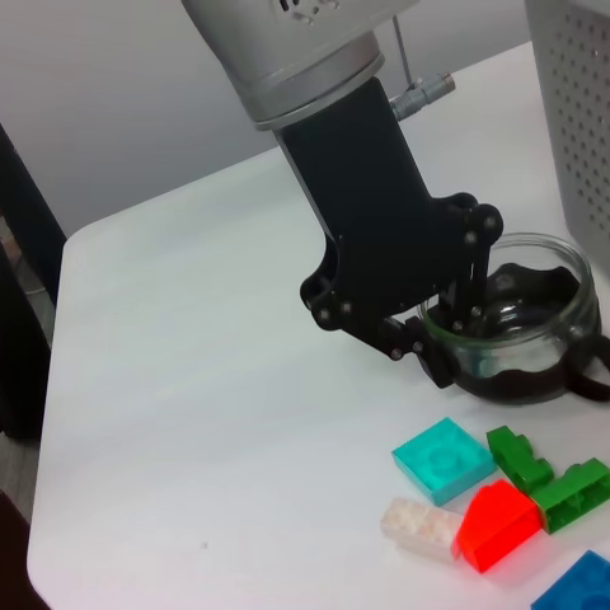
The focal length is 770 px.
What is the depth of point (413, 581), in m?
0.307
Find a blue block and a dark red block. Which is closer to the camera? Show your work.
Blue block: pixel (442, 460), depth ≈ 33.5 cm
Dark red block: pixel (501, 520), depth ≈ 29.8 cm
Depths: 29.8 < 33.5
Closer: dark red block
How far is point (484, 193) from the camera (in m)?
0.511
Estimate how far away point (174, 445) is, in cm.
42.2
